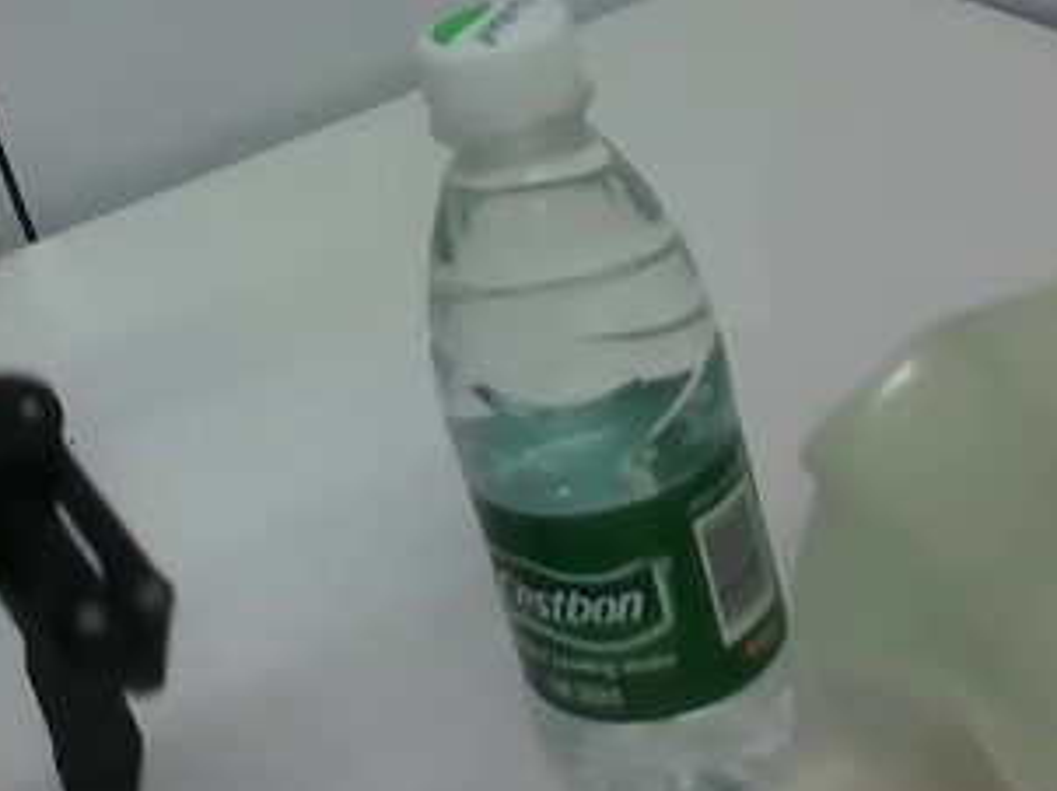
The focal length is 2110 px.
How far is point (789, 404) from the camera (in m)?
0.591
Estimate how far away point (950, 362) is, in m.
0.492
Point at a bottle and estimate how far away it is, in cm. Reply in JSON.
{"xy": [610, 446], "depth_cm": 42.0}
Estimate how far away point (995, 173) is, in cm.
68.1
